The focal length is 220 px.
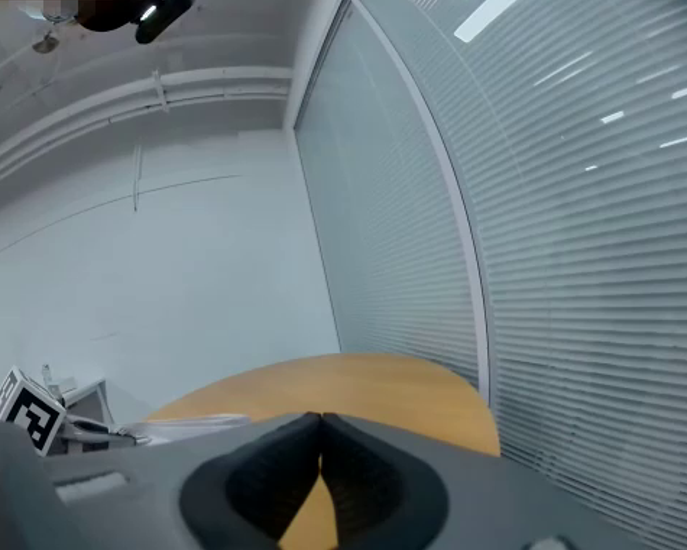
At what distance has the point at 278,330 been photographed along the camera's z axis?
1.614m

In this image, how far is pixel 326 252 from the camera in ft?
4.897

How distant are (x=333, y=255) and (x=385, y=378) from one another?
3.025 feet

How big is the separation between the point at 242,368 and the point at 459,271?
1584 millimetres

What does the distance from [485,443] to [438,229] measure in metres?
0.568

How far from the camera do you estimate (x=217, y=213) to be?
1.634m

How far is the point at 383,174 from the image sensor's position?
0.850m

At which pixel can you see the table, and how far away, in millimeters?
(365, 379), 616 millimeters

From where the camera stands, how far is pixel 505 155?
1.398ft

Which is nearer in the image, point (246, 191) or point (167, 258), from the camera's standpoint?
point (167, 258)

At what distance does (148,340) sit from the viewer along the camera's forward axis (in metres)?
1.243

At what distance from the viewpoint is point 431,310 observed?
716mm

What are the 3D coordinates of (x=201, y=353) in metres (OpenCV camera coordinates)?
(-1.074, 0.581, 1.385)

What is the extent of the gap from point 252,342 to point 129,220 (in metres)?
1.478

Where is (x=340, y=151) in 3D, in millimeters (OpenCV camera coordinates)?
(-7, -664, 1116)

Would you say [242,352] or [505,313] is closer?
[505,313]

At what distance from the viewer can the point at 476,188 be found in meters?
0.515

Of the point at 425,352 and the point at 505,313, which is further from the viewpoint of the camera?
the point at 425,352
